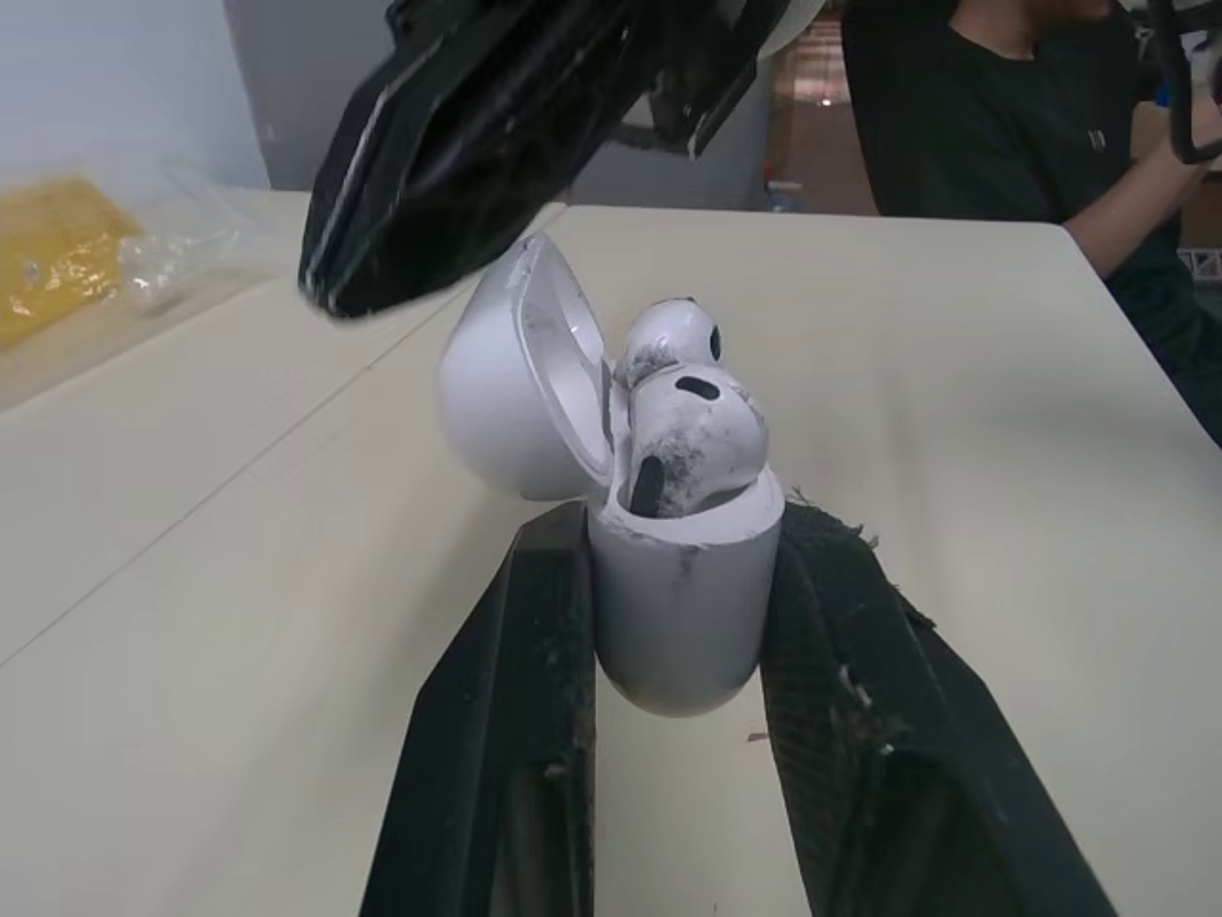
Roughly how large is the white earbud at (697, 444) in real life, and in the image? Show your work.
True size ≈ 1.6 cm
Endpoints: (697, 365), (697, 511)
Size in the image = 511 − 365 = 146 px
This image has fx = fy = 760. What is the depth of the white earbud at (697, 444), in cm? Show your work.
Depth = focal length × true size ÷ size in the image = 760 × 1.6 ÷ 146 = 8.3 cm
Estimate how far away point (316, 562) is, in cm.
26.7
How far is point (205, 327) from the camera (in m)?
0.46
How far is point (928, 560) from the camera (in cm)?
25.1
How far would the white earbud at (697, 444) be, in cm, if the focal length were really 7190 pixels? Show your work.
Depth = focal length × true size ÷ size in the image = 7190 × 1.6 ÷ 146 = 78.8 cm
